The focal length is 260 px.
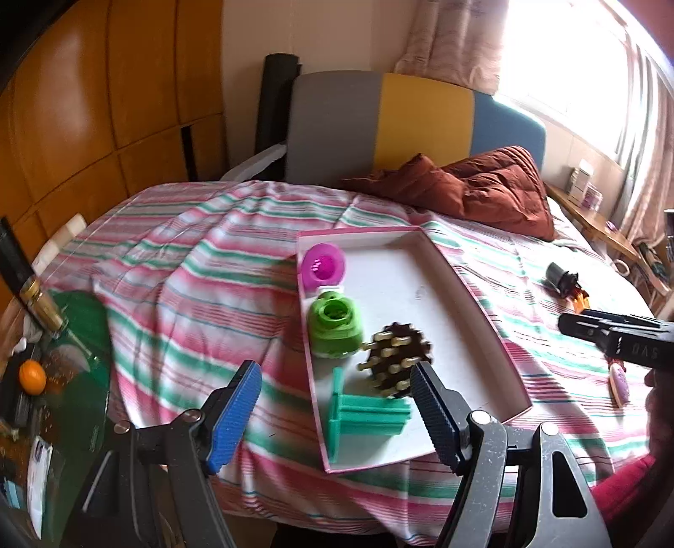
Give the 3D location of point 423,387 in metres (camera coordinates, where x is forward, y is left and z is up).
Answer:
(0.098, -0.036, -0.038)

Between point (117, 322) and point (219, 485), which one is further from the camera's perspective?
point (117, 322)

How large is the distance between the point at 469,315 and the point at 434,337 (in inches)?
2.24

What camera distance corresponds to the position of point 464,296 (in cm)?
28.2

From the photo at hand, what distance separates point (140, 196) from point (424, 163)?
785 millimetres

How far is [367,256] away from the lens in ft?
1.175

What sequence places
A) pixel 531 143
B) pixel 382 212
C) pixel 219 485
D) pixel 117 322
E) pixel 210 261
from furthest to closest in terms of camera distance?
pixel 531 143
pixel 382 212
pixel 210 261
pixel 117 322
pixel 219 485

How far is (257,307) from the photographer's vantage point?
0.290 m

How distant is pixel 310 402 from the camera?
0.208m

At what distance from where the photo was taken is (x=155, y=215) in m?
0.482

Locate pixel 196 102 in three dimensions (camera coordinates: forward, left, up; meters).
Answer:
(0.858, 0.670, 0.931)

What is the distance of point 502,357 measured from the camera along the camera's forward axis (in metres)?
0.217

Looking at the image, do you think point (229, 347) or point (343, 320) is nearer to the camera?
point (343, 320)

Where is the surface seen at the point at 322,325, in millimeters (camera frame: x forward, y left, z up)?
(223, 11, -26)

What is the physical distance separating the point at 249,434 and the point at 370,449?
0.096 meters

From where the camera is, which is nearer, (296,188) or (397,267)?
(397,267)

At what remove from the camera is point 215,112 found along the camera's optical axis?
3.331 feet

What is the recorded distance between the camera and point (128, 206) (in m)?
0.542

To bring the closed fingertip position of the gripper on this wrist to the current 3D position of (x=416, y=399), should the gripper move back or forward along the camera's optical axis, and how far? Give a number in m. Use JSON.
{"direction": "back", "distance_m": 0.026}

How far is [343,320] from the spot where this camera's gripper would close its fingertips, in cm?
9.3

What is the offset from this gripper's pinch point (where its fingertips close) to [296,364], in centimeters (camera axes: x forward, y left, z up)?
(10.6, 3.6, -3.0)

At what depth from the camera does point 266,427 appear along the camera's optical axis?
0.187 meters

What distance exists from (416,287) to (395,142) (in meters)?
0.816

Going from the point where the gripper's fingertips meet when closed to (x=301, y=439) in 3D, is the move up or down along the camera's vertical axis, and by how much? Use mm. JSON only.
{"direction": "down", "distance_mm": 81}

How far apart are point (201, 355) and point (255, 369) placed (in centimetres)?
16.7

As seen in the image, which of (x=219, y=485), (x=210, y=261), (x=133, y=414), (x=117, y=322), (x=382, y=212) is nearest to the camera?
(x=219, y=485)

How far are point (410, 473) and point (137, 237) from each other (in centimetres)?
58.6
